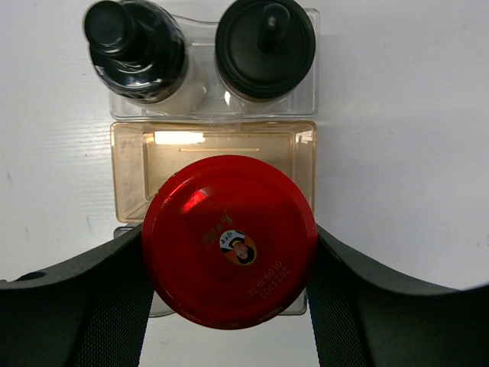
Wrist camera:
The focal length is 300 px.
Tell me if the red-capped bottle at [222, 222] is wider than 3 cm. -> yep
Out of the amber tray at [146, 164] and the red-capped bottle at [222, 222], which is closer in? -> the red-capped bottle
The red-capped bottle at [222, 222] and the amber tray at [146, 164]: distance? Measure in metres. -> 0.210 m
